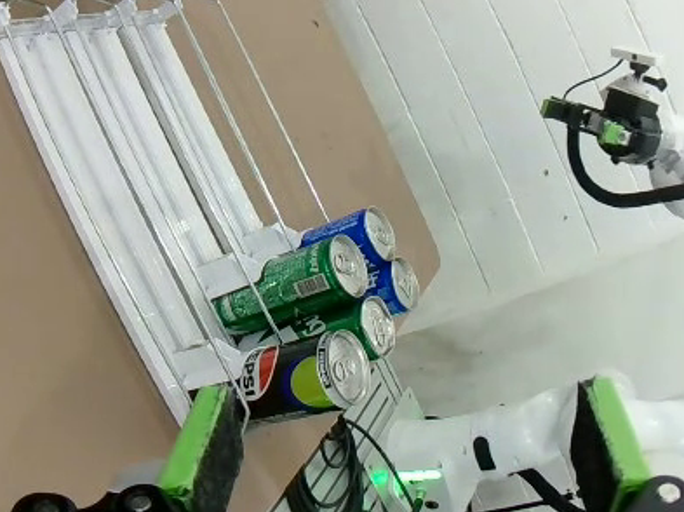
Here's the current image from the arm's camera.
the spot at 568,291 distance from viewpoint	184.2 centimeters
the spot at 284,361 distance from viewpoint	43.5 centimeters
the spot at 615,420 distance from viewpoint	11.7 centimeters
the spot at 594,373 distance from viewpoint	186.5 centimeters
